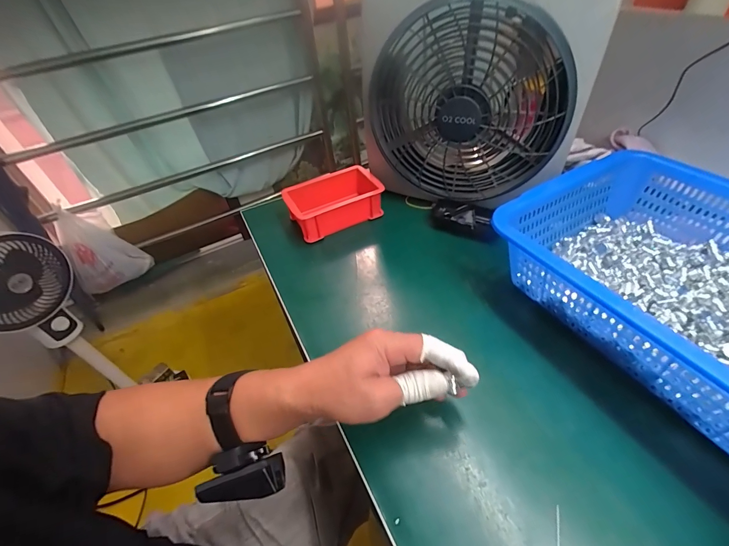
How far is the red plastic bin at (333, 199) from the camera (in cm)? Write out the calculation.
Edge pixels: (291, 218), (382, 183)
Real size: about 16.1 cm
Size in pixels = sqrt((382 - 291)^2 + (218 - 183)^2) = 97 px
Focal length: about 340 px
Depth = focal length * real size / size in pixels = 340 * 16.1 / 97 = 56.4 cm
